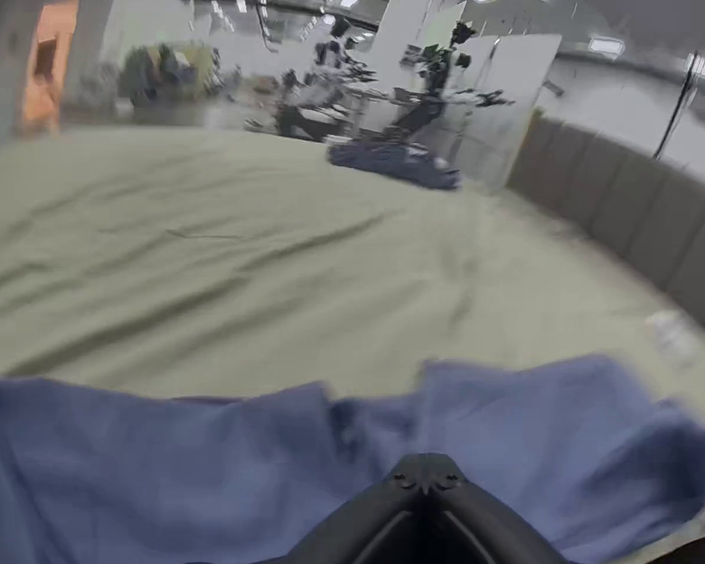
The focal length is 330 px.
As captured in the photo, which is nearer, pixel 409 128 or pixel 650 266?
pixel 650 266

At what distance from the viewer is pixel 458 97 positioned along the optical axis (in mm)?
2279

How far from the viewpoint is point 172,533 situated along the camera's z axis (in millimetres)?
101

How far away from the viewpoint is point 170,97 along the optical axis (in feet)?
17.58

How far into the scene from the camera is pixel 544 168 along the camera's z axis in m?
1.05

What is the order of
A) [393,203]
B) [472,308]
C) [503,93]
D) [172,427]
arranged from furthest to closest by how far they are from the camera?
[503,93], [393,203], [472,308], [172,427]

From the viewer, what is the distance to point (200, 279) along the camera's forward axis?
0.25m

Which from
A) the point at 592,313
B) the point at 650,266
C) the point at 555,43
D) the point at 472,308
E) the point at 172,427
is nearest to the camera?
the point at 172,427

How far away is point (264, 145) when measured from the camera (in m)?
0.78

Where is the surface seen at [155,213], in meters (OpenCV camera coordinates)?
(-0.219, -0.077, 0.329)

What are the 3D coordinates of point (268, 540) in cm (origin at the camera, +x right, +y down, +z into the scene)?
(-4.3, 10.9, 11.5)

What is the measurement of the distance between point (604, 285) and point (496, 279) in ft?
1.12

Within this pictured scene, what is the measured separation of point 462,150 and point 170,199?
11.519 ft

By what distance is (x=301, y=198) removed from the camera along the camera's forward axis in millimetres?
462

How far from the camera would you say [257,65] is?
5.86 metres

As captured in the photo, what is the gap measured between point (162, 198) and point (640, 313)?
2.589ft

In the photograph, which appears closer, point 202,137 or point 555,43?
point 202,137

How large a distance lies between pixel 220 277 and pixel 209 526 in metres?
0.18

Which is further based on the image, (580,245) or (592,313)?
(580,245)

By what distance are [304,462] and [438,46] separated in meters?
2.93

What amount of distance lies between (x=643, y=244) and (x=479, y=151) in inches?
104.60

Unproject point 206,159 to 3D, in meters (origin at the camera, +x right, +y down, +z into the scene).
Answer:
(-0.275, -0.224, 0.564)

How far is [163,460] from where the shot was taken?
0.13 meters
